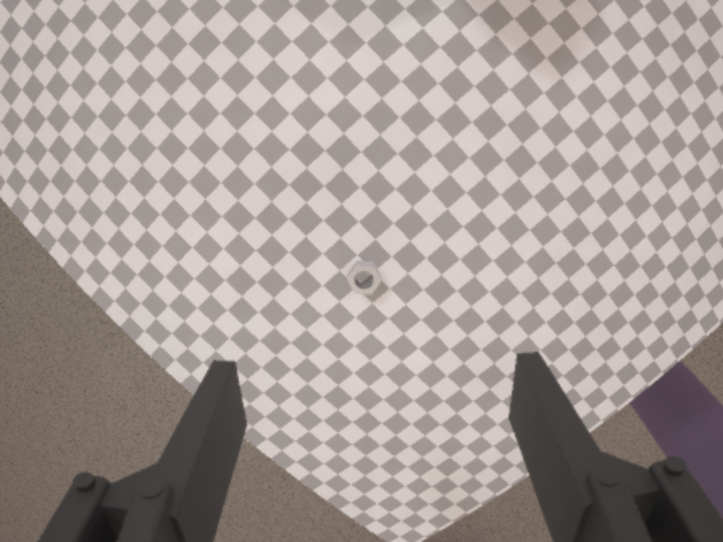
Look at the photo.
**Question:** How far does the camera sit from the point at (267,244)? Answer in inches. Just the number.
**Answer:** 8.9

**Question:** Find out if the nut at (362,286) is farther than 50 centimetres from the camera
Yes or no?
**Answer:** No.

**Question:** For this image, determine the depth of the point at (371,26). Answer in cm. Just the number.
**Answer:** 19.2

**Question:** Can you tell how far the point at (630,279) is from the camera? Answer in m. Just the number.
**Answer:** 0.226

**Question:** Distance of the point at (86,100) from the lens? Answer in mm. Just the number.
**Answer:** 204

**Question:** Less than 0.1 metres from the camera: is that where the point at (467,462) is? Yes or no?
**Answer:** No.

